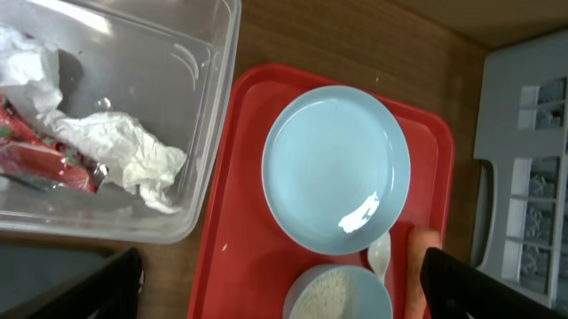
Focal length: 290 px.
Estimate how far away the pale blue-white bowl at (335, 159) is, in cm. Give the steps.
Physical span ≈ 18.6 cm
Opposite edges: (335, 86), (335, 254)
Span in pixels = 254 - 86 = 168 px
Depth = focal length * physical span / span in pixels = 290 * 18.6 / 168 = 32.1 cm
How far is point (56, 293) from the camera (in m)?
0.063
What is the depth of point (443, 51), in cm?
39.9
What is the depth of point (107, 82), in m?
0.262
